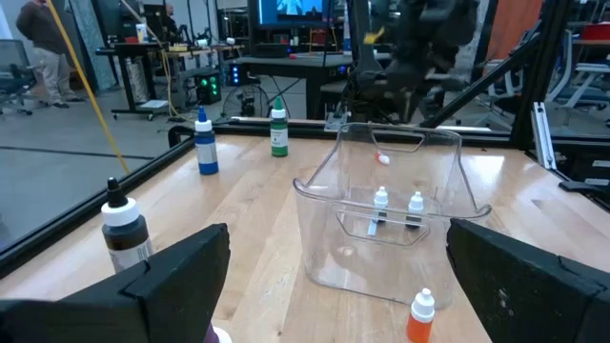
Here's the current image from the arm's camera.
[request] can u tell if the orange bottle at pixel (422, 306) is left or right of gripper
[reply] right
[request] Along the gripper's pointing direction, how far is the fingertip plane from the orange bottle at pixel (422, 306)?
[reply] approximately 89 mm
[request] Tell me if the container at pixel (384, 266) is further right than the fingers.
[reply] yes
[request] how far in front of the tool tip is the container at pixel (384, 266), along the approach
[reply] approximately 140 mm
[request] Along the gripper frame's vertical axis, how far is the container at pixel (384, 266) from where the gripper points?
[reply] 119 mm down
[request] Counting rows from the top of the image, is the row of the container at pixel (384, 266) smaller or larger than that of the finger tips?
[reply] larger
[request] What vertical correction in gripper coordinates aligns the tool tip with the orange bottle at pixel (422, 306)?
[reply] 119 mm down
